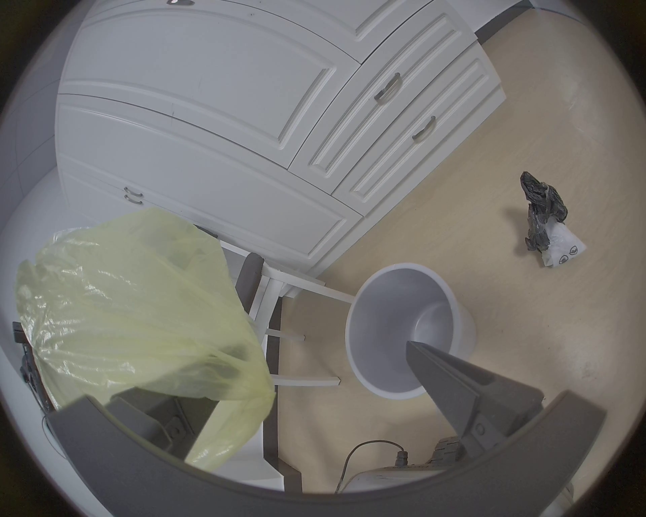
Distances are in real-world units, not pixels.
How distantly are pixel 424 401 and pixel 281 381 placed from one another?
423 millimetres

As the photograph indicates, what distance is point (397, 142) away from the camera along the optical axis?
49.3 cm

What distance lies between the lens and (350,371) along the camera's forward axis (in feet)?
1.896

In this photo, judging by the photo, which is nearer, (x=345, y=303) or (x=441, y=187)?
(x=441, y=187)

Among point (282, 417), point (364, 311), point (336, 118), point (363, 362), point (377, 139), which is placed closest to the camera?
point (363, 362)

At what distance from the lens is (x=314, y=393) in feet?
2.256

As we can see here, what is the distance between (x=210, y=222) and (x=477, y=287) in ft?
3.182

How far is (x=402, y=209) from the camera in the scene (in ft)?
2.156

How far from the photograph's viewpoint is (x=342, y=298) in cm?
55.6

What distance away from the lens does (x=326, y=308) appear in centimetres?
85.0

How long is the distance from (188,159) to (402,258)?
2.741 ft

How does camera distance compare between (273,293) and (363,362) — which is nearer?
(363,362)

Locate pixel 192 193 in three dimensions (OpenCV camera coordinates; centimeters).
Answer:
(-51.5, -25.9, 56.5)

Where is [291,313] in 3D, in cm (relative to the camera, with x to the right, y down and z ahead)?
(-21.8, 38.2, 117.4)

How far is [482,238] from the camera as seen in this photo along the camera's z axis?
0.361m

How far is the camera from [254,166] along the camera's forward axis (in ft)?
1.737

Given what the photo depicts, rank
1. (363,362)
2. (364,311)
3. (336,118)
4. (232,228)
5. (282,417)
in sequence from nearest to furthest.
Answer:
(363,362), (364,311), (336,118), (232,228), (282,417)

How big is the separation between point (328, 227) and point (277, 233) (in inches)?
9.05

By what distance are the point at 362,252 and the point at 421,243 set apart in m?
0.288

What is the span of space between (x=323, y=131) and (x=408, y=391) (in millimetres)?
644

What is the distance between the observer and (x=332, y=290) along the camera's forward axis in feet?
1.760

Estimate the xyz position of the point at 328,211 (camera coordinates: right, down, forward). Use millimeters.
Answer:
(23, -191, 694)

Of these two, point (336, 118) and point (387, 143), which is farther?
point (387, 143)
